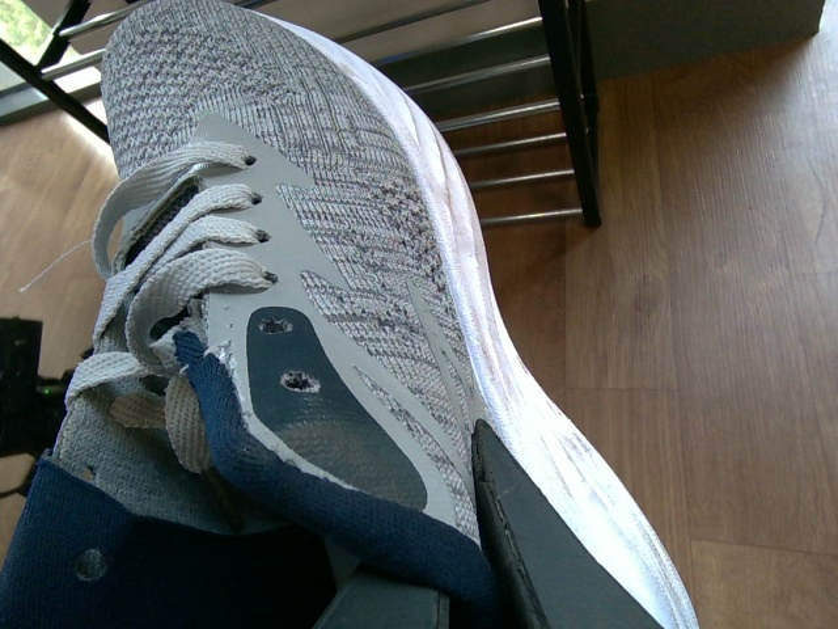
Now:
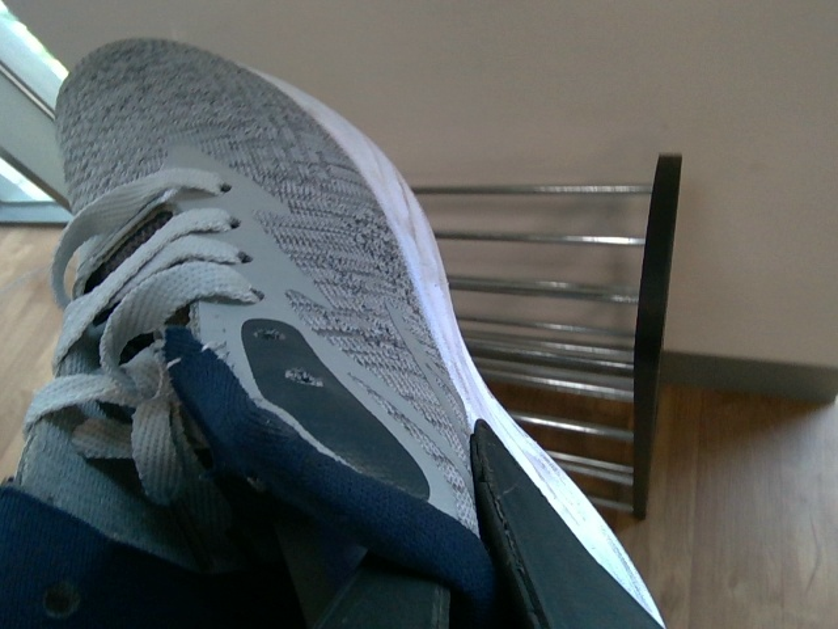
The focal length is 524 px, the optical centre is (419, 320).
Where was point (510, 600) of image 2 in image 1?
on the gripper
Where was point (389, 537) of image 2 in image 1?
on the gripper
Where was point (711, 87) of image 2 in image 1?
out of view
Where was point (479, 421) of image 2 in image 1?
on the gripper
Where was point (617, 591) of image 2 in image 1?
on the gripper
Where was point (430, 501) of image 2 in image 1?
on the gripper
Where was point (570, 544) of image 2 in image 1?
on the gripper
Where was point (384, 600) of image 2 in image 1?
on the gripper
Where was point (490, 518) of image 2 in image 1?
on the gripper
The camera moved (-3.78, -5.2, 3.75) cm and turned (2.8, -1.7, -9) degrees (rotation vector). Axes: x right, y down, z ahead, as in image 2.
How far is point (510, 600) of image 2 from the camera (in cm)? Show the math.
In image 1: it moves with the camera, so can't triangulate
Depth by eye ≈ 6.5 cm
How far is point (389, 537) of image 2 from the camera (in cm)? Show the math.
In image 1: it moves with the camera, so can't triangulate
Depth by eye ≈ 6.1 cm
